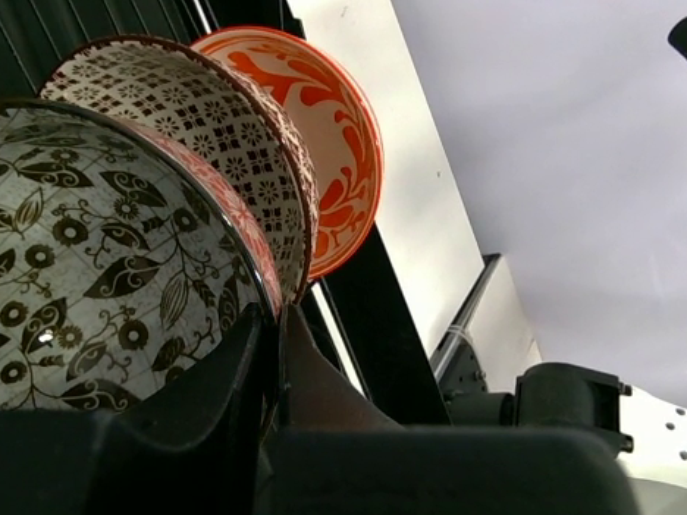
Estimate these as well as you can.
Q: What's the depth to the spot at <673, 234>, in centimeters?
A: 67.1 cm.
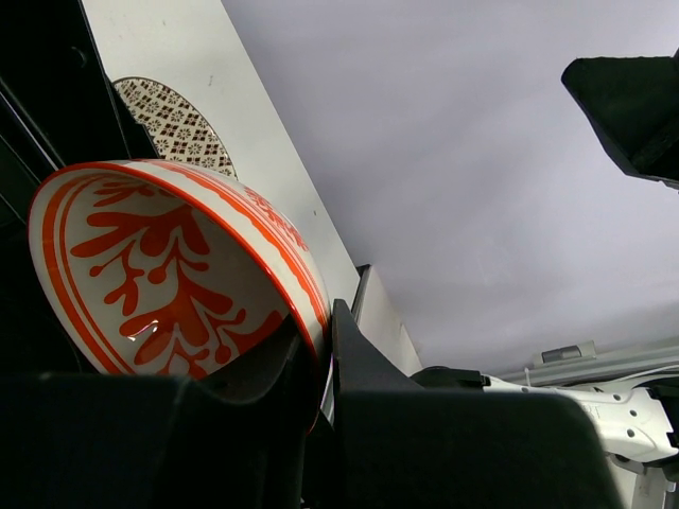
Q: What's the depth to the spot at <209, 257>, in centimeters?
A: 16.2 cm.
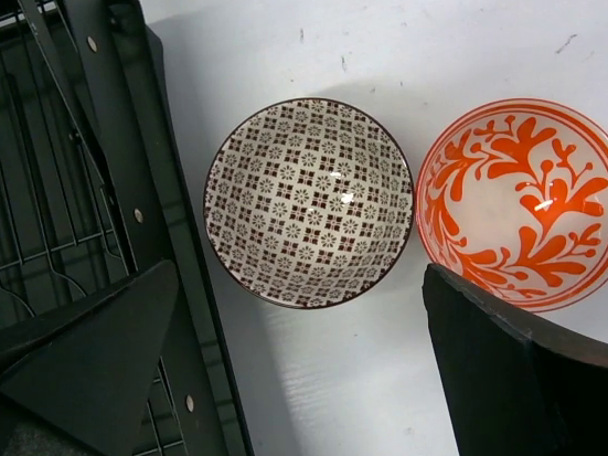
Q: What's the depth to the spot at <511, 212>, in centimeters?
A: 27.7 cm.
